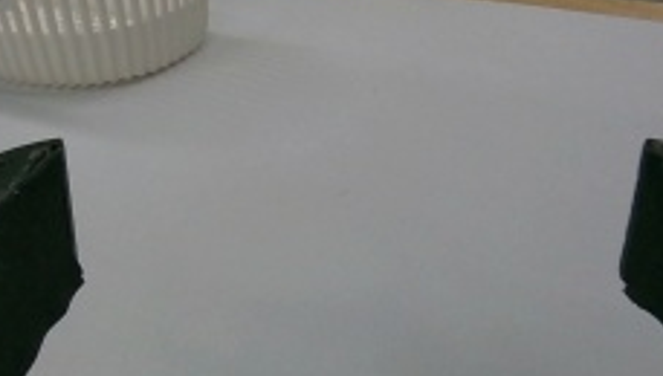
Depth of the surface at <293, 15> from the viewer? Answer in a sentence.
The camera sees the surface at <293, 15> at a depth of 375 millimetres.
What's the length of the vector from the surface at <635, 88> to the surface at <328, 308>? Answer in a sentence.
In the real scene, the surface at <635, 88> and the surface at <328, 308> are separated by 202 millimetres, point to point.
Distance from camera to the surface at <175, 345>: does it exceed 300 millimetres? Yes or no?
No
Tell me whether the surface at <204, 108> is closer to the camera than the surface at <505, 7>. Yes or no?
Yes
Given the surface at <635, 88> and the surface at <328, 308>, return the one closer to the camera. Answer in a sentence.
Between the surface at <635, 88> and the surface at <328, 308>, the one that comes first in depth is the surface at <328, 308>.
